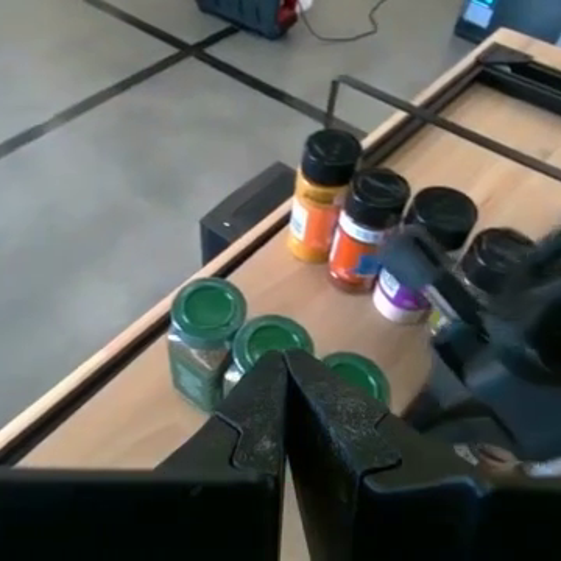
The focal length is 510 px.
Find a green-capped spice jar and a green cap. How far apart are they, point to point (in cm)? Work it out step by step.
Green-capped spice jar: at (208, 304), depth ≈ 29.3 cm
Green cap: at (354, 366), depth ≈ 27.1 cm
Gap across the image ≈ 8.6 cm
Depth gap = 29.3 - 27.1 = 2.2 cm
Total distance = √(gap across the image² + depth gap²) = √(8.6² + 2.2²) = 8.9 cm
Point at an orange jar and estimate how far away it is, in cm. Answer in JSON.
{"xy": [332, 148], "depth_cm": 37.9}
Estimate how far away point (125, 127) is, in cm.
200.9
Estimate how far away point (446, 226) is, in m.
0.332
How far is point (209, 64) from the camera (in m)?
2.282
